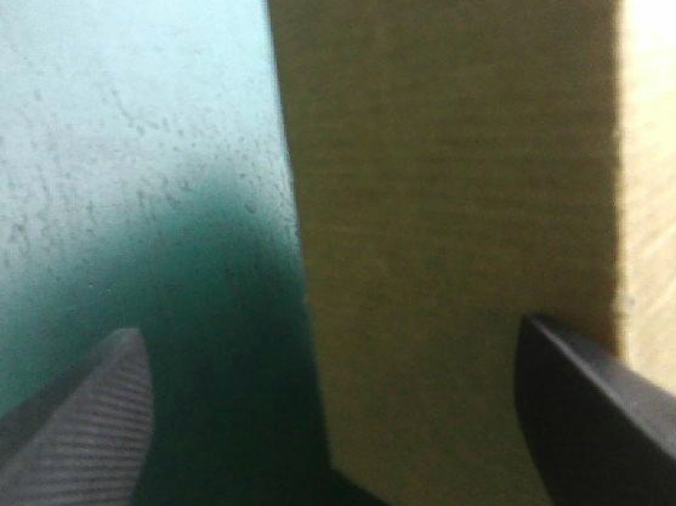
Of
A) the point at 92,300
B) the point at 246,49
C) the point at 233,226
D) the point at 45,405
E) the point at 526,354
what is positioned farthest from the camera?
the point at 246,49

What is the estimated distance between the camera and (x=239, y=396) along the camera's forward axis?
369 mm

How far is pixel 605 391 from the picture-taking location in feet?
0.293

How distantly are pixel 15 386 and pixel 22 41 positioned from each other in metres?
0.206

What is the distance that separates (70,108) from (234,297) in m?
0.156

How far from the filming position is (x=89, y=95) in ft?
1.232

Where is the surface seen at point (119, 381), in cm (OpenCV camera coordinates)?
(-3.7, 2.2, 10.4)

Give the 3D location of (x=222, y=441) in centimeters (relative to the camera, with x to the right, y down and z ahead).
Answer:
(-6.6, 10.7, 35.4)

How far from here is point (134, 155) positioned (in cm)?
38.0

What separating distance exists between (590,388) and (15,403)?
0.933ft

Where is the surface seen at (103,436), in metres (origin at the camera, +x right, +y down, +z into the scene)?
(-0.038, 0.029, 0.099)

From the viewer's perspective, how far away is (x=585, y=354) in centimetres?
10.0

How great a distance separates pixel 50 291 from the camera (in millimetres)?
321

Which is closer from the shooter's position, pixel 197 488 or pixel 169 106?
pixel 197 488

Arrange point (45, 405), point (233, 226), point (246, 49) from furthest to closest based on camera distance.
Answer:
point (246, 49) > point (233, 226) > point (45, 405)

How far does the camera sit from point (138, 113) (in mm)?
394

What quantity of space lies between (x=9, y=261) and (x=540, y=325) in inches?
11.43

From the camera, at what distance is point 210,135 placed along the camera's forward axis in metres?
0.424

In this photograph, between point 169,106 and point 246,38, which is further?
point 246,38

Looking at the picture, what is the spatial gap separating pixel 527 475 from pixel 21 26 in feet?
1.235

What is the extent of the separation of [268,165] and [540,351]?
36.2cm

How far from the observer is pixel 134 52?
1.340ft

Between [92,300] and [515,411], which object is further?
[92,300]
